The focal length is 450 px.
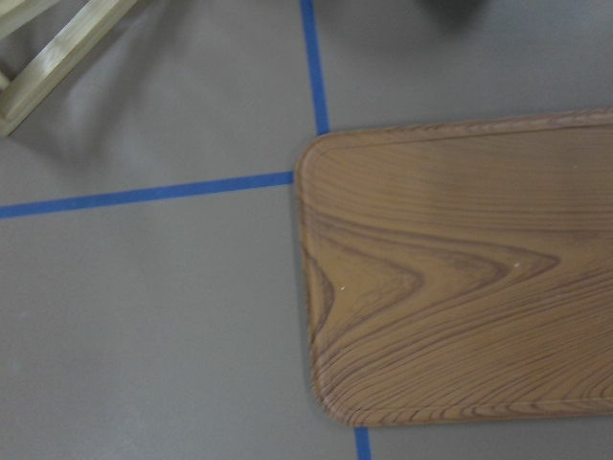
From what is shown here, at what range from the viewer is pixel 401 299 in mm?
320

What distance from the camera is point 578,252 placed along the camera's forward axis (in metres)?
0.312

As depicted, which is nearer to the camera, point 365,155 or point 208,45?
point 365,155

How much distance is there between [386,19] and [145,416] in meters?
0.354

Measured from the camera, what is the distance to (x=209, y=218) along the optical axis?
0.343 metres

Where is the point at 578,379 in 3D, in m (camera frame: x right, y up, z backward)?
(0.191, -0.103, -0.311)

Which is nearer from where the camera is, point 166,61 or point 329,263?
point 329,263

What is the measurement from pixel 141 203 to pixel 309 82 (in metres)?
0.161

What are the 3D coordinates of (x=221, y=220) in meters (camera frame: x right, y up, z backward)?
(-0.065, 0.009, -0.342)

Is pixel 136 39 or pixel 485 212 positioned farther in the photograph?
pixel 136 39

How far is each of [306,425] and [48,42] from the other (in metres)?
0.365

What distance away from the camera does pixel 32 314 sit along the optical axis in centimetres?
34.6

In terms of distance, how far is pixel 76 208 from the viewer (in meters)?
0.349

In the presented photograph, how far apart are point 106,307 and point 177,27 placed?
8.94 inches

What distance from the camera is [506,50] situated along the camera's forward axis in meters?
0.336

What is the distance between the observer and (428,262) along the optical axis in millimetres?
322

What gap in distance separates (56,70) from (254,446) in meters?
0.324

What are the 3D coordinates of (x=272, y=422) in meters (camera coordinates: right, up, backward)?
(-0.025, -0.140, -0.329)

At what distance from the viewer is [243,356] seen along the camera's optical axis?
1.095ft

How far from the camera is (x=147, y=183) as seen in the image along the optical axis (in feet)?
1.139

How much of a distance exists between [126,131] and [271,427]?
0.829 feet
